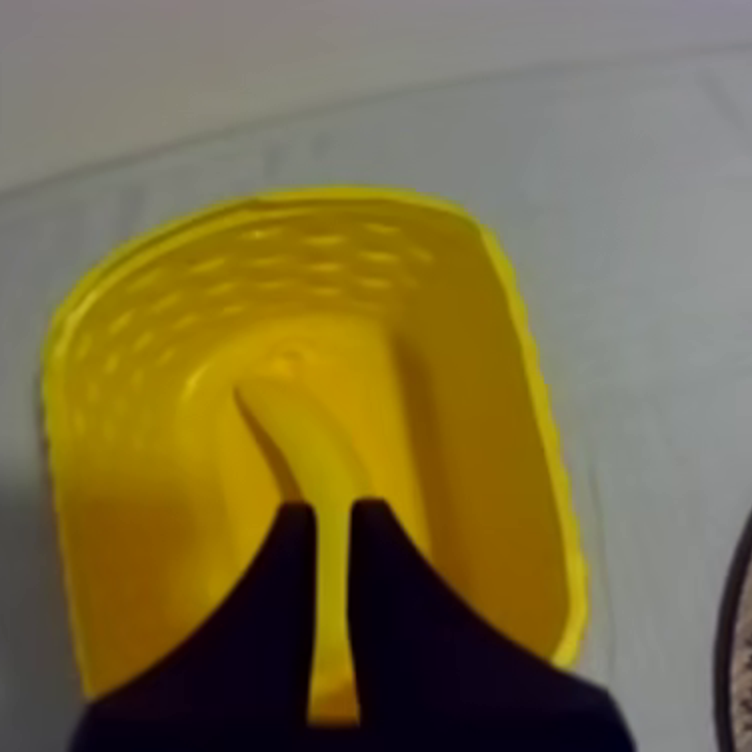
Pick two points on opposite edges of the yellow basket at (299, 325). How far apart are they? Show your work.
Actual size ≈ 18.9 cm
Edge pixels: (57, 507), (547, 409)
Size in the image = √((547 − 57)² + (507 − 409)²) = 500 px
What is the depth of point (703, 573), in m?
0.36
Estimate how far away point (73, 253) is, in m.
0.44
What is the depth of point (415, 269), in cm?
34.7
